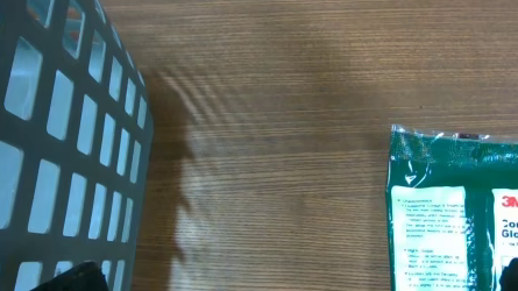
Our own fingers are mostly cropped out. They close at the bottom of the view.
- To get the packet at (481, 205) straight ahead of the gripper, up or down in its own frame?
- down
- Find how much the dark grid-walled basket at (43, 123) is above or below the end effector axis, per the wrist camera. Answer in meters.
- up 0.018 meters
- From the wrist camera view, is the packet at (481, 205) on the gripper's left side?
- no
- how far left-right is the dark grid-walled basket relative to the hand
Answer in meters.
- left 0.098 meters
